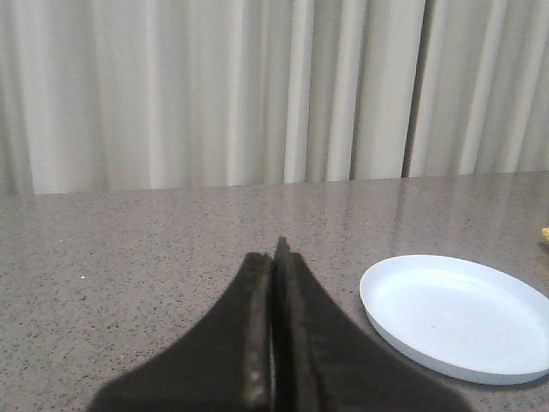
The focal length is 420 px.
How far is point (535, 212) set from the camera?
2.263 ft

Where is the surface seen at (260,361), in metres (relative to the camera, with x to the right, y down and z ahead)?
(-0.002, 0.028, 0.067)

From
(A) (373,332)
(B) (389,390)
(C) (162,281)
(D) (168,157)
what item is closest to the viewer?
(B) (389,390)

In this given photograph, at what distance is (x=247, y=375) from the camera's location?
6.2 cm

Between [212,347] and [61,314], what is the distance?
15.29 inches

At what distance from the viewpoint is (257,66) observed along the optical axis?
0.727m

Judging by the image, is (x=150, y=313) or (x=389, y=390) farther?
(x=150, y=313)

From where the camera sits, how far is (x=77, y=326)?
380mm

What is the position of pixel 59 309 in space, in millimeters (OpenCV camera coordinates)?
(-205, 116, 403)

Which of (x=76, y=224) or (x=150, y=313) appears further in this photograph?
(x=76, y=224)

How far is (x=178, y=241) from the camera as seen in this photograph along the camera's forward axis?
0.544m

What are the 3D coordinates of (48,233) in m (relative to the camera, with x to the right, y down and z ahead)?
(-0.296, 0.061, 0.554)

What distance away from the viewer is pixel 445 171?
35.00 inches

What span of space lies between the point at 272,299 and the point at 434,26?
777 millimetres

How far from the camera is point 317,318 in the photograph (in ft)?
0.269

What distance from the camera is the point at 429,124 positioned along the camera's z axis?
0.835 meters

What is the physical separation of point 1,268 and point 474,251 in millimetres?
568

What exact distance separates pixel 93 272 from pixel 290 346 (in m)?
0.440

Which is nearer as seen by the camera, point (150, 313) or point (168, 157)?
point (150, 313)

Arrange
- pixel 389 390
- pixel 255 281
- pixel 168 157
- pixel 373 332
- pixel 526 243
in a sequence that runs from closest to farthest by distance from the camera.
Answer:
pixel 389 390
pixel 255 281
pixel 373 332
pixel 526 243
pixel 168 157

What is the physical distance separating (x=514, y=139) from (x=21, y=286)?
0.908 meters

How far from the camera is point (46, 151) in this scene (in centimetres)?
67.2

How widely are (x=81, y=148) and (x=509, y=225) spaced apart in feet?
2.231
